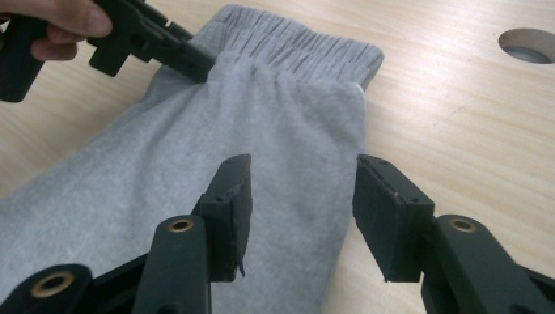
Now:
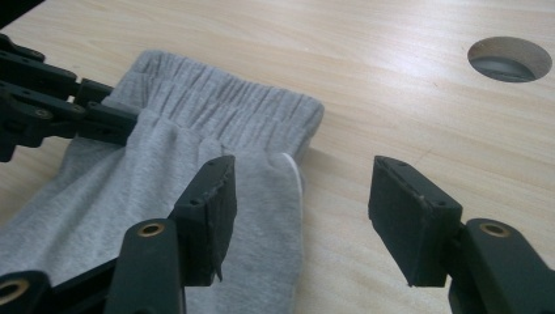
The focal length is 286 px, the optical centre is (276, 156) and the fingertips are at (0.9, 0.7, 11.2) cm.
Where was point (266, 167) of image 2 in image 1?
[341, 88]
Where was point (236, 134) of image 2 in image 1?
[309, 71]
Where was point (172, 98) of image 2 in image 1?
[252, 42]
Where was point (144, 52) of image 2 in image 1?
[227, 6]
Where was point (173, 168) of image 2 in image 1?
[252, 94]
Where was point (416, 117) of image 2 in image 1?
[452, 82]
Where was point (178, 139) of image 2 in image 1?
[257, 72]
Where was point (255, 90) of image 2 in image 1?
[326, 40]
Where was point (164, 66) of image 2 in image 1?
[244, 17]
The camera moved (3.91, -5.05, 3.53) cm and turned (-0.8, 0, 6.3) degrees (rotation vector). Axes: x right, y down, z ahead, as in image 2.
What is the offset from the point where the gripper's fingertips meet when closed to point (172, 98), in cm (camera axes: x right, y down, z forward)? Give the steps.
Same point in image 1: (252, 42)
Lens distortion: small
Without the rotation = (252, 42) rotated by (0.8, 0, -6.3) degrees = (239, 41)
Parallax in x = 239 - 172 = 67 px
Pixels from centre = 239 - 276 = -37 px
Depth = (focal length · move right - pixels from centre · move ahead) / parallax = (286 · 3.91 - (-37) · 3.53) / 67 = (1118.26 - (-130.61)) / 67 = 1248.87 / 67 = 18.6 cm
Right of the camera = (x - centre x) · depth / focal length = (172 - 276) · 18.6 / 286 = -6.8 cm
Down from the camera = (y - centre y) · depth / focal length = (98 - 156) · 18.6 / 286 = -3.8 cm
From the fingertips = (right, down, depth) - fingertips = (-6.8, -3.8, 18.6) - (0.9, 0.7, 11.2) = (-7.7, -4.5, 7.4) cm
Would closing now pinch that exact spot? no
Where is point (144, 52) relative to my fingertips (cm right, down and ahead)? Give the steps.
Same point in image 1: (227, 6)
Lens distortion: small
Without the rotation = (227, 6) rotated by (0.8, 0, -6.3) degrees = (210, 7)
Parallax in x = 210 - 144 = 66 px
Pixels from centre = 210 - 276 = -66 px
Depth = (focal length · move right - pixels from centre · move ahead) / parallax = (286 · 3.91 - (-66) · 3.53) / 66 = (1118.26 - (-232.98)) / 66 = 1351.24 / 66 = 20.5 cm
Right of the camera = (x - centre x) · depth / focal length = (144 - 276) · 20.5 / 286 = -9.5 cm
Down from the camera = (y - centre y) · depth / focal length = (52 - 156) · 20.5 / 286 = -7.5 cm
From the fingertips = (right, down, depth) - fingertips = (-9.5, -7.5, 20.5) - (0.9, 0.7, 11.2) = (-10.4, -8.2, 9.3) cm
Would closing now pinch that exact spot? no
